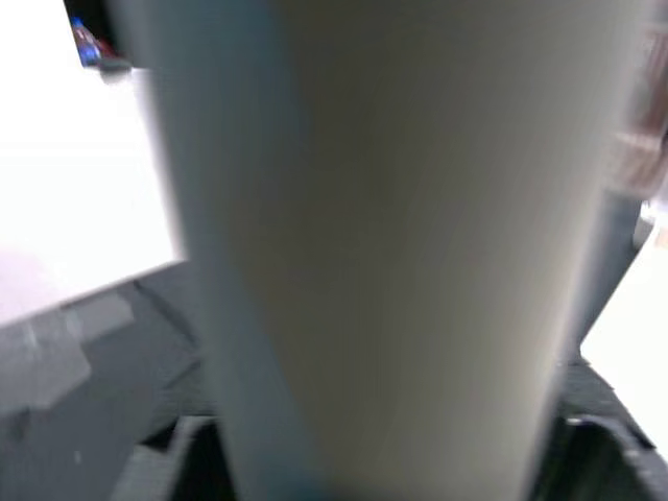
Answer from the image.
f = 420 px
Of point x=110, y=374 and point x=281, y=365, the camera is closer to point x=281, y=365.
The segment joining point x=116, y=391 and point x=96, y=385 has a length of 0.017 m.
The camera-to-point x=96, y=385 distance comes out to 0.269 m.
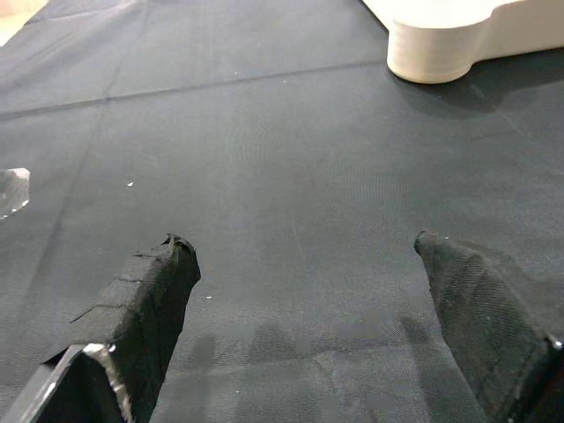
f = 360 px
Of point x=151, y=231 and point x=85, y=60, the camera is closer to point x=151, y=231.
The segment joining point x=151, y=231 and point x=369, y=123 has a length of 0.149 m.
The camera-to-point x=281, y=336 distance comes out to 0.146 m.
